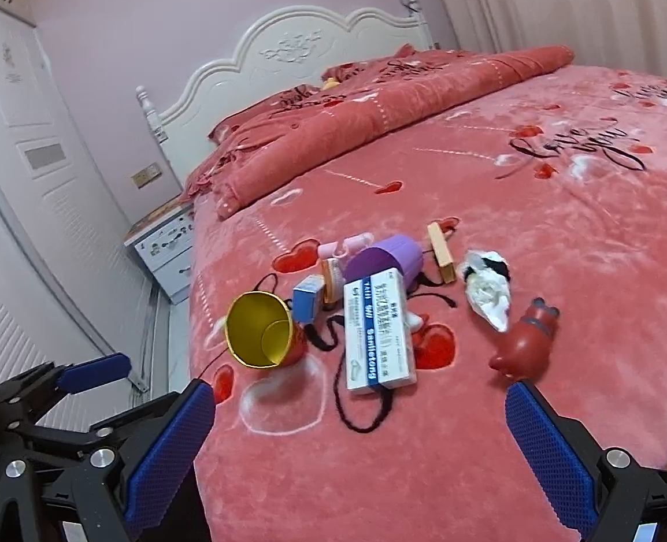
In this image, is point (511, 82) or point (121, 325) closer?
point (511, 82)

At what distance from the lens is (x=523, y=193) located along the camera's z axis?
475 millimetres

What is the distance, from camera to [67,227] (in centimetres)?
114.5

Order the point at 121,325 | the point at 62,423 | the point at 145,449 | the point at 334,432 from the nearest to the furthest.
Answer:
the point at 145,449
the point at 334,432
the point at 62,423
the point at 121,325

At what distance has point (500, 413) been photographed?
0.234 m

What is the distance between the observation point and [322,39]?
1872 mm

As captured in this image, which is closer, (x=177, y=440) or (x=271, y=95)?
(x=177, y=440)

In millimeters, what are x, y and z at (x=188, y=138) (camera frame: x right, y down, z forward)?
(-849, -769, 1861)

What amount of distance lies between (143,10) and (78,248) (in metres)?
1.429

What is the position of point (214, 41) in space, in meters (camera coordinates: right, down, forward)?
(-0.707, -1.322, 1.671)

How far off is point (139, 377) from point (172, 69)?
1.628 metres

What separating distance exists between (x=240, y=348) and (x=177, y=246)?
1.593 m

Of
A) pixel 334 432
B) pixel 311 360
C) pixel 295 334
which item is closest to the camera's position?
pixel 334 432

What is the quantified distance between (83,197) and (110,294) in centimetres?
54.5

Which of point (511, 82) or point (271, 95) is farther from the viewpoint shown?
point (271, 95)

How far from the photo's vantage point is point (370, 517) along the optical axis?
206 millimetres

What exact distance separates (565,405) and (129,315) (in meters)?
1.587

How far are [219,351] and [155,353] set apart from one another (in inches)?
47.15

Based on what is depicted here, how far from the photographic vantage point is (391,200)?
2.026 ft

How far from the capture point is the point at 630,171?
408 mm

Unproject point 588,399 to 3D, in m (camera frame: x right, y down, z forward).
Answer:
(0.196, 0.099, 0.212)

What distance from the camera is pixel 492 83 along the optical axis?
3.538 ft

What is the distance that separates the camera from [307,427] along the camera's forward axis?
0.292m
